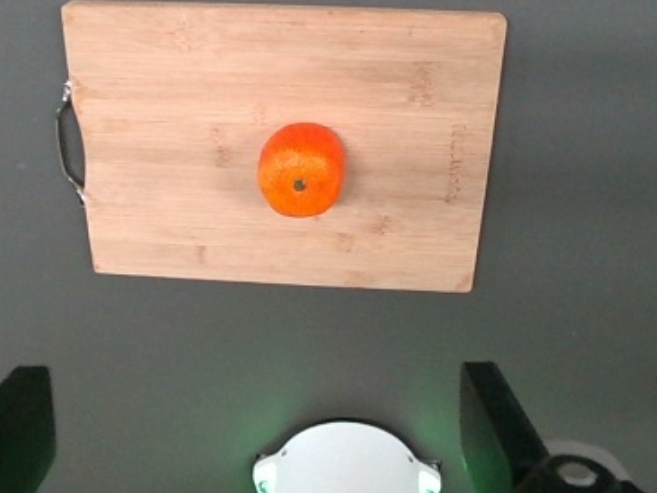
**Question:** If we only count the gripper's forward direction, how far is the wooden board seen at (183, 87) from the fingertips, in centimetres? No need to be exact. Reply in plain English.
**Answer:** The wooden board seen at (183, 87) lies ahead of the gripper tips, along the gripper axis, by 39 cm.

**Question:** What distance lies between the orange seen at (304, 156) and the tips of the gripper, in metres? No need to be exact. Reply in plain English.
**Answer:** The straight-line distance between the gripper tips and the orange seen at (304, 156) is 0.35 m.

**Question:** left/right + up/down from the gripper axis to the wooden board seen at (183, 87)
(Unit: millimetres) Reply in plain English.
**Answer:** Aligning the claw with the wooden board seen at (183, 87) in the gripper's own frame takes 84 mm to the left and 73 mm up.

